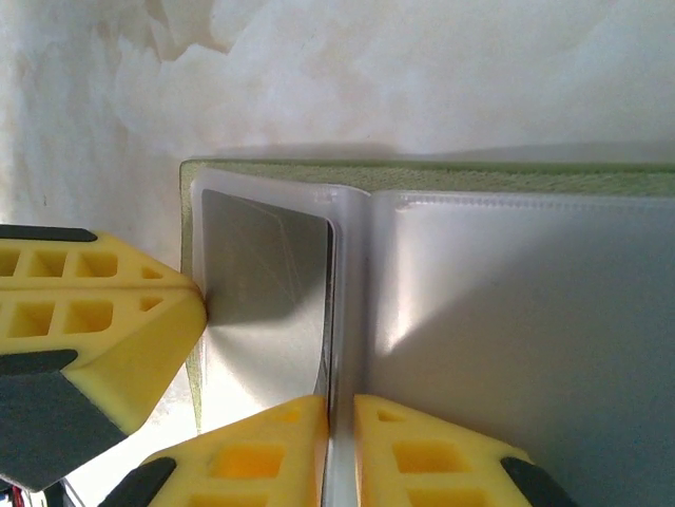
| depth of point x=471, y=264 | 78 mm. |
| camera range to point x=91, y=248 | 120 mm. |
| estimated 3D distance, point x=191, y=207 to point x=60, y=429 | 70 mm. |
| depth of point x=191, y=207 | 134 mm. |
| nearest pick (point x=674, y=329, point x=60, y=429) | Point x=674, y=329. |
| point x=483, y=131 range from camera | 74 mm. |
| point x=374, y=63 observed depth | 85 mm. |
